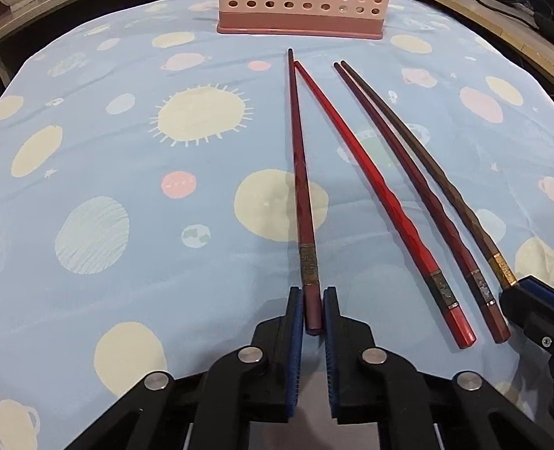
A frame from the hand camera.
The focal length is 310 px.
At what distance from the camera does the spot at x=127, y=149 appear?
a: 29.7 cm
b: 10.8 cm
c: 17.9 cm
c
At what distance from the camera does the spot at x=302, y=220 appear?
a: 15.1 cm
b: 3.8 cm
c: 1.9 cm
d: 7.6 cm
a
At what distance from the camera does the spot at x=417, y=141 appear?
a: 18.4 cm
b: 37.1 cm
a
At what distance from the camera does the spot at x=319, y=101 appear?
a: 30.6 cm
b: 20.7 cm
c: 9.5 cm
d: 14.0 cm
b
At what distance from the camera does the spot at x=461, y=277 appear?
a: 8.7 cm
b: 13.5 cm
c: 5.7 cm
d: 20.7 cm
b
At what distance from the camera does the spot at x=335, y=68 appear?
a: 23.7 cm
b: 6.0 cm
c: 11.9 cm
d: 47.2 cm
a
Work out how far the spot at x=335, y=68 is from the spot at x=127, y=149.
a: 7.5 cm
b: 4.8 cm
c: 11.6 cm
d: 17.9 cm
d
